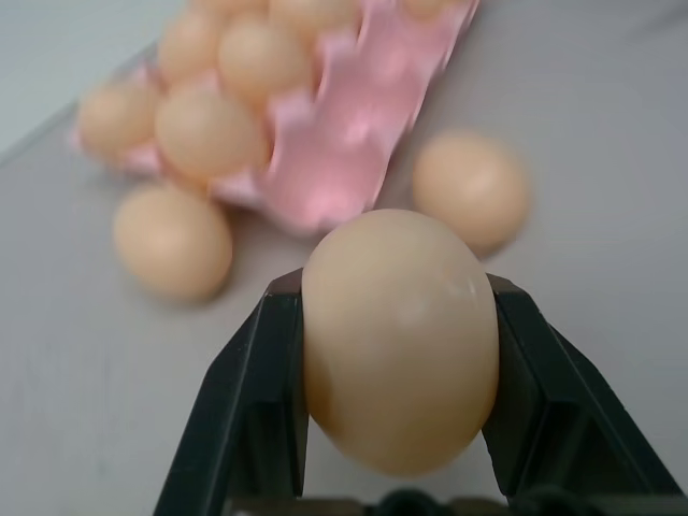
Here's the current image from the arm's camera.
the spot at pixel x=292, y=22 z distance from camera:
192 millimeters
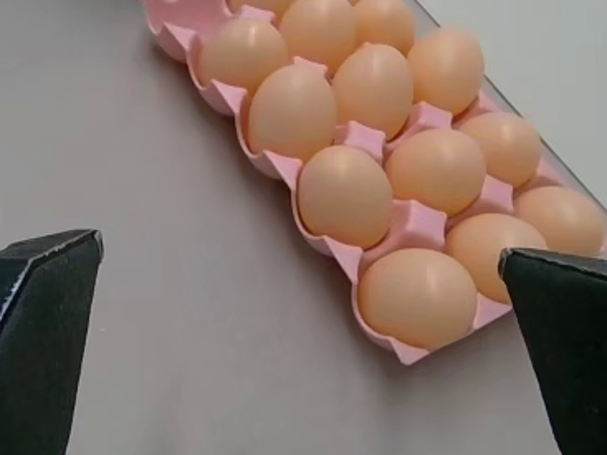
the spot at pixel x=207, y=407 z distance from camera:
233 millimeters
